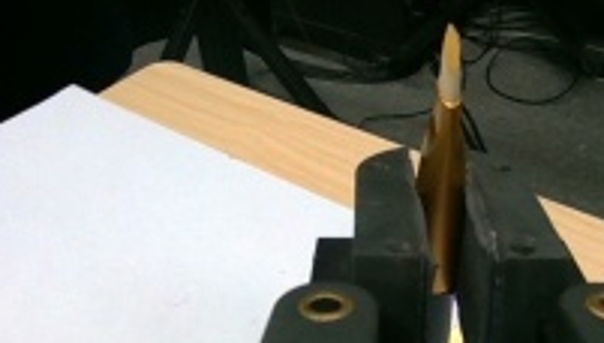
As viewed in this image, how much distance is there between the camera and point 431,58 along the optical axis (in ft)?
5.894

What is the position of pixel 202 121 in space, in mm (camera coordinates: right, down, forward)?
(-87, -45, 598)

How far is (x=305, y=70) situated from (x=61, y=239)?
1414mm

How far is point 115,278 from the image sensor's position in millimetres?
435

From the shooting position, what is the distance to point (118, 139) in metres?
0.551

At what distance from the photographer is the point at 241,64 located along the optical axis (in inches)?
66.10

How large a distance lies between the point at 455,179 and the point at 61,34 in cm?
134.6

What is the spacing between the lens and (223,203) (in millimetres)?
480

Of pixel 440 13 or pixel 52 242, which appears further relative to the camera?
pixel 440 13

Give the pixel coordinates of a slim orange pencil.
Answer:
(443,127)

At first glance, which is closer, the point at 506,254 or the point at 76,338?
the point at 506,254

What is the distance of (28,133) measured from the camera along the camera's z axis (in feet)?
1.869

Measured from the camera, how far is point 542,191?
4.512ft

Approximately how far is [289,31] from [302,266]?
4.803 ft

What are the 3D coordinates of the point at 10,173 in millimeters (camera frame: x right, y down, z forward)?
(-222, 1, 531)

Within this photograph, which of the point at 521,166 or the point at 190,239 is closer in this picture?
the point at 190,239

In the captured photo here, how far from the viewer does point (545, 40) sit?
6.088 feet

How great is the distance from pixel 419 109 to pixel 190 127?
3.741 feet
